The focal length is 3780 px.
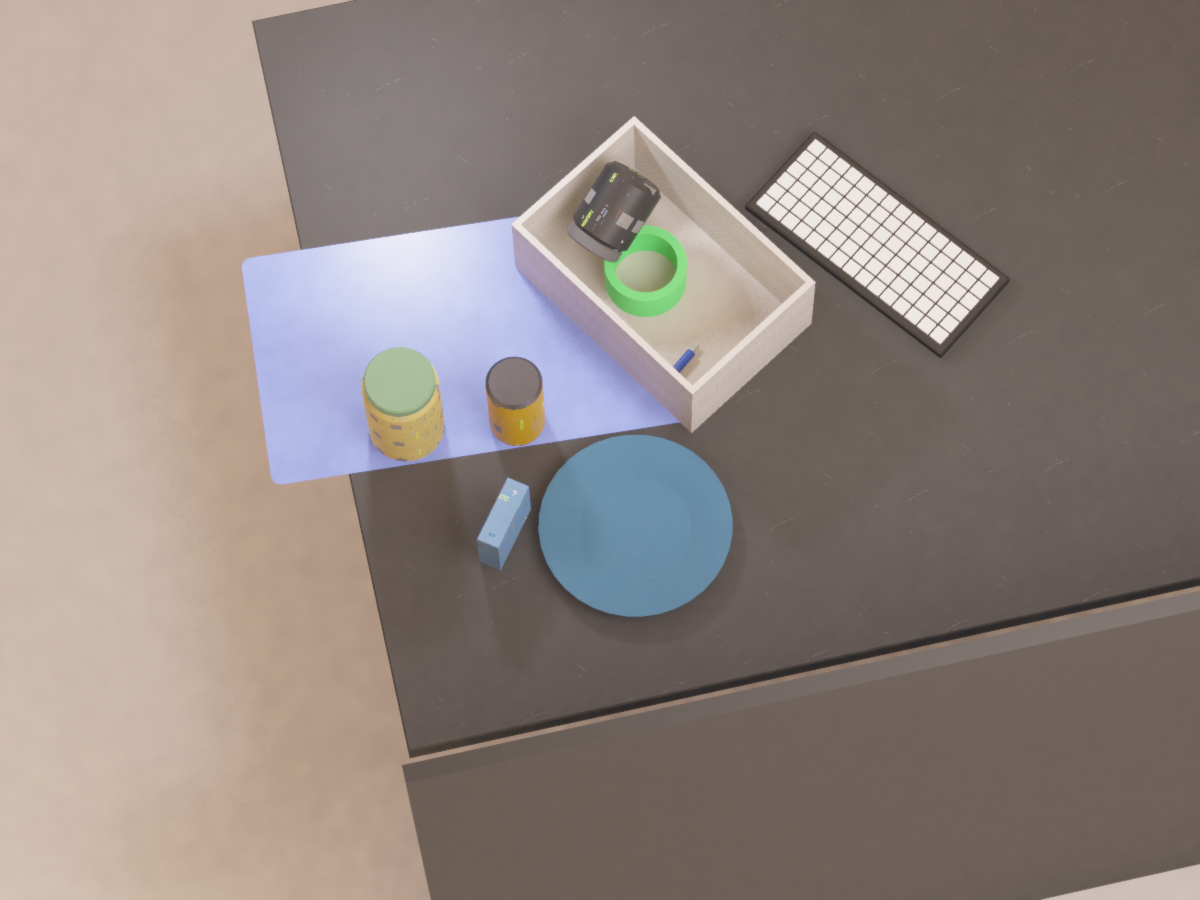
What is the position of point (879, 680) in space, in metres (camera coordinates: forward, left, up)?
(3.974, -0.294, -0.242)

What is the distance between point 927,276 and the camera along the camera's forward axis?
4487 millimetres

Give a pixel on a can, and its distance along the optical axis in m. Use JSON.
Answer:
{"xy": [515, 401], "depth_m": 4.322}

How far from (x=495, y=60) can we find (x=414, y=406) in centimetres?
54.4

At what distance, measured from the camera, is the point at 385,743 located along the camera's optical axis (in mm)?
5156

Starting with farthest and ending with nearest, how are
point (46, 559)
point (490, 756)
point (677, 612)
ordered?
point (46, 559) > point (677, 612) > point (490, 756)

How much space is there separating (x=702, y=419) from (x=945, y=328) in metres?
0.309

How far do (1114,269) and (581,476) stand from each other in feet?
2.259

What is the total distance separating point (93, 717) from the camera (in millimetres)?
5175

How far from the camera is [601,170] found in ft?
14.699

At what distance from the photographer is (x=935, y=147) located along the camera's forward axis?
456.8cm

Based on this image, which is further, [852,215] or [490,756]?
[852,215]

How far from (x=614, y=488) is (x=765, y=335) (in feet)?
0.824

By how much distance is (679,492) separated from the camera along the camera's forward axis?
440.4cm

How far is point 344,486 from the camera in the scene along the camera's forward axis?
5.294 metres

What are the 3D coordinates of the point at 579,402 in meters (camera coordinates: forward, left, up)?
(4.452, 0.024, 0.056)

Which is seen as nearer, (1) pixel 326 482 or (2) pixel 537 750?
(2) pixel 537 750

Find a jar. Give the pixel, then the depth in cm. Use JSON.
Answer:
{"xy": [613, 211], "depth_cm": 439.1}

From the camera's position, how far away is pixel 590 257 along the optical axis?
4517mm
